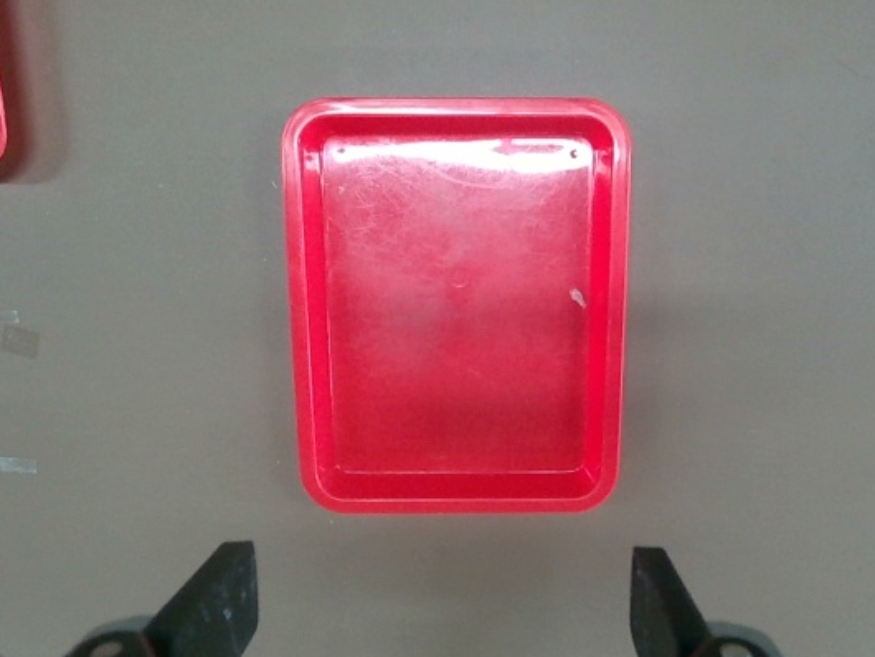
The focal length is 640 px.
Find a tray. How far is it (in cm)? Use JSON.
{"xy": [458, 226], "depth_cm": 51.9}
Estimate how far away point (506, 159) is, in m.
0.509
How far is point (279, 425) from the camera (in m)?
0.552
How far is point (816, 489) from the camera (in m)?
0.566
